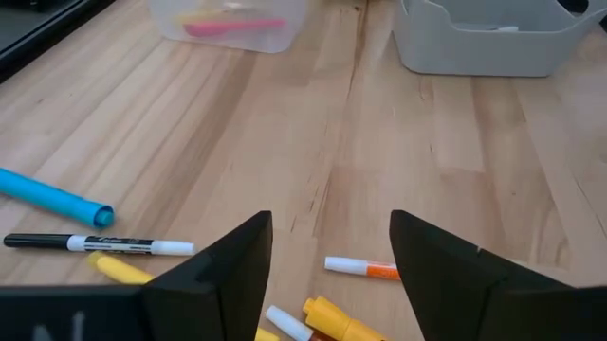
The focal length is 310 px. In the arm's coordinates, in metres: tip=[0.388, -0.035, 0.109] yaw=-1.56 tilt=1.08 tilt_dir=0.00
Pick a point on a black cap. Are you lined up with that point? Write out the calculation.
Black cap: pixel (38, 242)
Spot straight below the gripper: (319, 314)
Gap right in the image ≈ -0.198 m
Gap up in the image ≈ 0.048 m
Image right, in the arm's axes = (cos(yaw), sin(yaw)) = (cos(-1.56), sin(-1.56)) = (0.011, -1.000)
Image up, in the arm's axes = (-sin(yaw), cos(yaw)) = (1.000, 0.011)
Move = gap right × image right + gap up × image up = -0.198 × (0.011, -1.000) + 0.048 × (1.000, 0.011) = (0.046, 0.199) m
New position = tip + move = (0.388, -0.035) + (0.046, 0.199) = (0.434, 0.164) m
Distance to move = √(0.046² + 0.199²) = 0.204 m
Lined up (within 0.02 m)? 0.204 ≥ 0.02, so no
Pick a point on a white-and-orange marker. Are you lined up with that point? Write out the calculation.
White-and-orange marker: pixel (360, 268)
Spot straight below the gripper: (319, 314)
Gap right in the image ≈ 0.028 m
Gap up in the image ≈ 0.033 m
Image right, in the arm's axes = (cos(yaw), sin(yaw)) = (cos(-1.56), sin(-1.56)) = (0.011, -1.000)
Image up, in the arm's axes = (-sin(yaw), cos(yaw)) = (1.000, 0.011)
Move = gap right × image right + gap up × image up = 0.028 × (0.011, -1.000) + 0.033 × (1.000, 0.011) = (0.033, -0.028) m
New position = tip + move = (0.388, -0.035) + (0.033, -0.028) = (0.421, -0.063) m
Distance to move = √(0.033² + (-0.028)²) = 0.043 m
Lined up (within 0.02 m)? 0.043 ≥ 0.02, so no
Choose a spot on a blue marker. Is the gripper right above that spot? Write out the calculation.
Blue marker: pixel (57, 200)
Spot straight below the gripper: (319, 314)
Gap right in the image ≈ -0.196 m
Gap up in the image ≈ 0.078 m
Image right, in the arm's axes = (cos(yaw), sin(yaw)) = (cos(-1.56), sin(-1.56)) = (0.011, -1.000)
Image up, in the arm's axes = (-sin(yaw), cos(yaw)) = (1.000, 0.011)
Move = gap right × image right + gap up × image up = -0.196 × (0.011, -1.000) + 0.078 × (1.000, 0.011) = (0.076, 0.197) m
New position = tip + move = (0.388, -0.035) + (0.076, 0.197) = (0.464, 0.162) m
Distance to move = √(0.076² + 0.197²) = 0.211 m
Lined up (within 0.02 m)? 0.211 ≥ 0.02, so no
